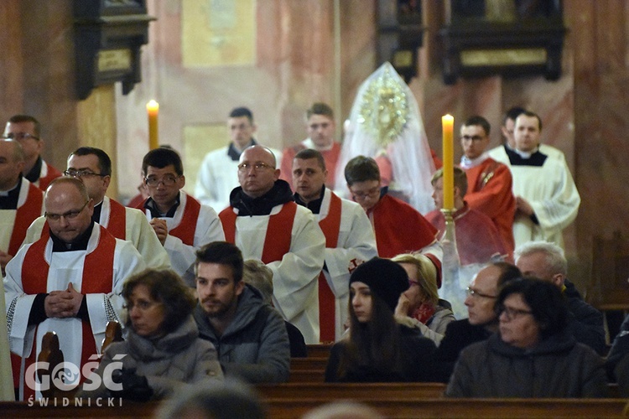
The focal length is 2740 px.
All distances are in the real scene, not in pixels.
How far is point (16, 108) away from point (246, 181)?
13.6 ft

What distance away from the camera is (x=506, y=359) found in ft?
33.9

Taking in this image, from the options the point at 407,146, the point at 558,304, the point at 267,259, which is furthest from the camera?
the point at 407,146

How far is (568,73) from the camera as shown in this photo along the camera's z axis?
25.3 m

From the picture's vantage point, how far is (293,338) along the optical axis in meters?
12.4

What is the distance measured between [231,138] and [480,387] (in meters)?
14.7

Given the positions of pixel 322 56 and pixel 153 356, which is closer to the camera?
pixel 153 356

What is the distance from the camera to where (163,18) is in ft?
96.5

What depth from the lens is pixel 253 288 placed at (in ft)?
37.7

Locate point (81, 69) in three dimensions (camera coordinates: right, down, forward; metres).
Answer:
(-1.65, -0.99, 19.44)

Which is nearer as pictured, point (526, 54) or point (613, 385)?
point (613, 385)

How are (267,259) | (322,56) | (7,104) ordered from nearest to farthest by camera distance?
(267,259), (7,104), (322,56)

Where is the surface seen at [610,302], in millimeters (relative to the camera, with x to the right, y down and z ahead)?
(2139, 671, 19797)

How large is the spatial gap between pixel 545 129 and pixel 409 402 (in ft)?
52.0

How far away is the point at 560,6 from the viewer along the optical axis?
82.7ft

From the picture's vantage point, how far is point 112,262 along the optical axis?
12406mm

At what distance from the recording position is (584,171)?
25.8 m

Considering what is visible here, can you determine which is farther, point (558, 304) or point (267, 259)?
point (267, 259)

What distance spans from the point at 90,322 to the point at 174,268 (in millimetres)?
2397

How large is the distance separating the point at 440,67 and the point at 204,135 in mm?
3881

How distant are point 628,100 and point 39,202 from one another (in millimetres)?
11266

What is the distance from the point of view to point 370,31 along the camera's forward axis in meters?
27.1

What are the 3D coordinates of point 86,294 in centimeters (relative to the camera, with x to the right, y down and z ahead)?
(-102, 38, 1226)
